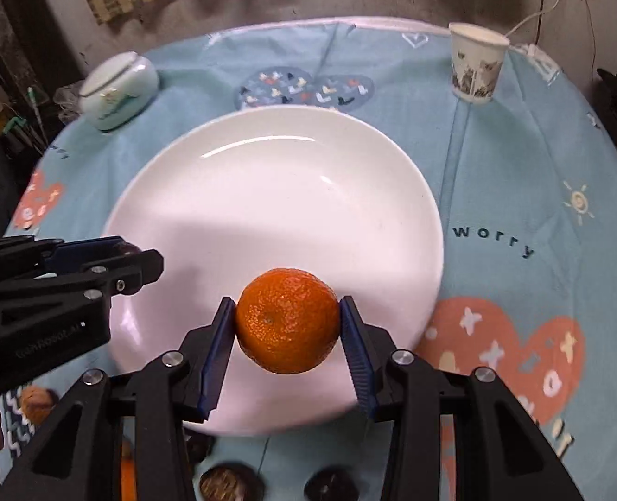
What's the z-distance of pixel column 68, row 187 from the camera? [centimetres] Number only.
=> 28.3
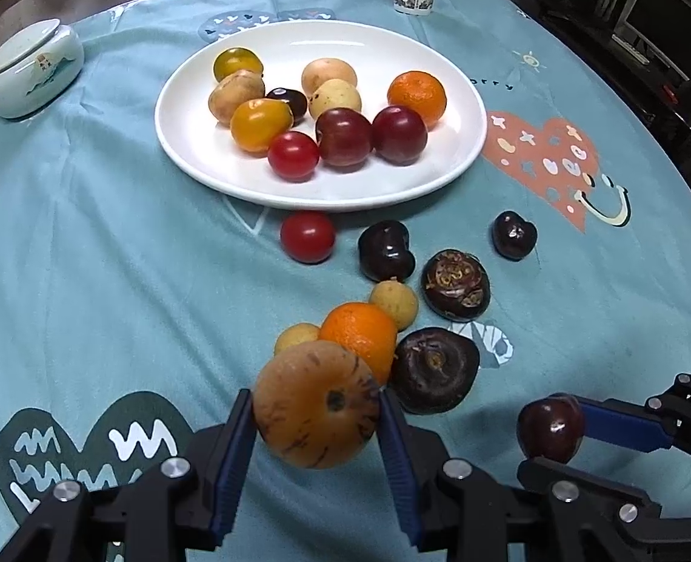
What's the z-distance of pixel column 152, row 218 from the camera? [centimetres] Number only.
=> 22.5
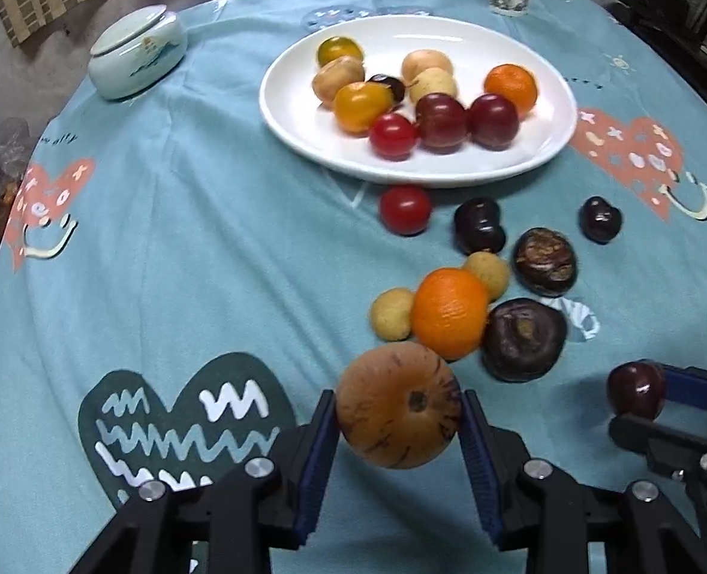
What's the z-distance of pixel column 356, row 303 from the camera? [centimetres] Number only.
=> 20.5
